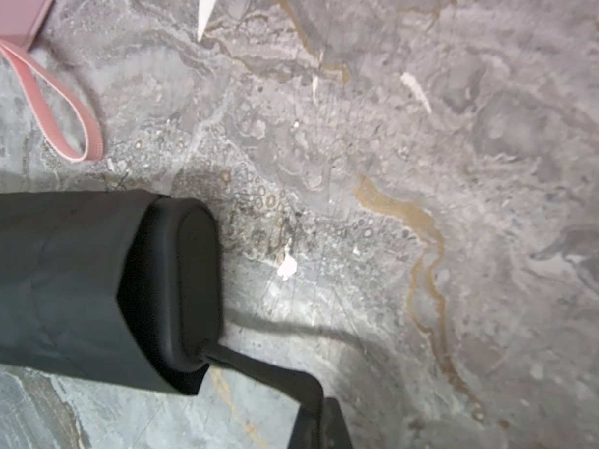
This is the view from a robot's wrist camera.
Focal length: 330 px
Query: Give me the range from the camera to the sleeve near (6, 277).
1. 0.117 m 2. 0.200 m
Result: 1
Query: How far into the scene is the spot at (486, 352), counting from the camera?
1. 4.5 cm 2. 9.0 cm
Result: 2
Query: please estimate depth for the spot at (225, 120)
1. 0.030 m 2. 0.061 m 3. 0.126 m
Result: 3
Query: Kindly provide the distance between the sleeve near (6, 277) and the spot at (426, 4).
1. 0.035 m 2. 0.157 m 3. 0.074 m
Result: 2
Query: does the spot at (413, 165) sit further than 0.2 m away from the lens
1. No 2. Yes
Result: 1
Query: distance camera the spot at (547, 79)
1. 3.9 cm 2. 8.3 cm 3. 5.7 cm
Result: 2
